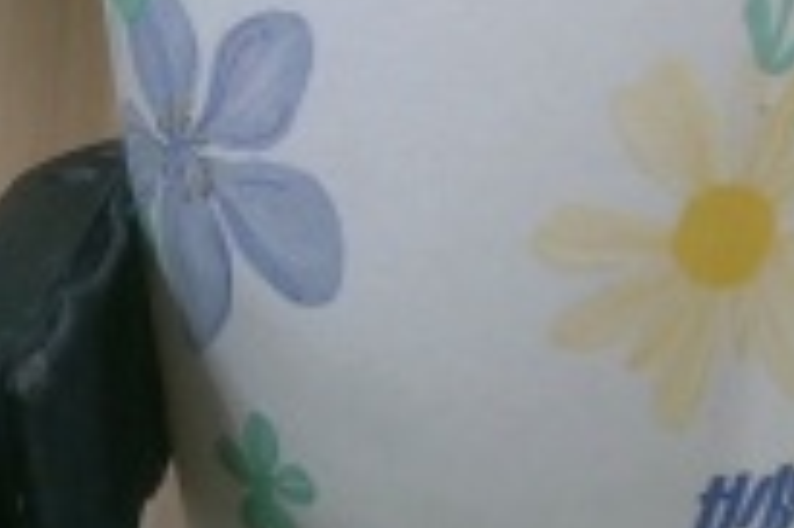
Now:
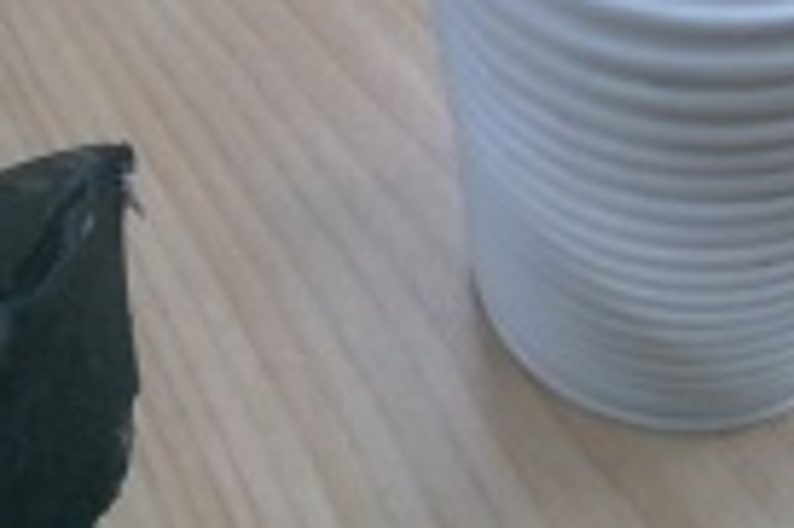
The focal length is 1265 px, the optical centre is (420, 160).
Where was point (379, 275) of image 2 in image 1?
out of view
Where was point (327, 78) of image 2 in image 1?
out of view
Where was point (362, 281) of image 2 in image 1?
out of view
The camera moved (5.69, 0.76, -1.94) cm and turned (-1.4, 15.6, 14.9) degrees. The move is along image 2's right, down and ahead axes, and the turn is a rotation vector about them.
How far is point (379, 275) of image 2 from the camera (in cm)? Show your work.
Match in image 1: out of view, so can't triangulate
Depth: about 23.0 cm
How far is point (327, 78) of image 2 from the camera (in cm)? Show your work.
Match in image 1: out of view, so can't triangulate
Depth: about 25.7 cm
